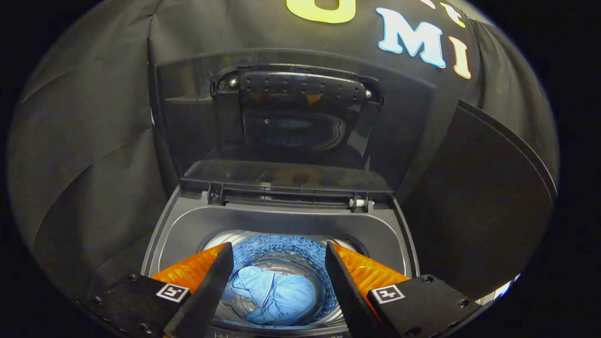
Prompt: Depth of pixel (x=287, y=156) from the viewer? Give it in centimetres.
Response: 25 centimetres

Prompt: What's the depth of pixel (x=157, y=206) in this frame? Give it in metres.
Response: 0.55 metres

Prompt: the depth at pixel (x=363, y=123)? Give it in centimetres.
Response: 23 centimetres

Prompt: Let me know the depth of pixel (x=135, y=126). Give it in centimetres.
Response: 43 centimetres

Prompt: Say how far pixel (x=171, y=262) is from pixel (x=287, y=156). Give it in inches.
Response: 9 inches

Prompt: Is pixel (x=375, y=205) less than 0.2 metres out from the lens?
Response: No

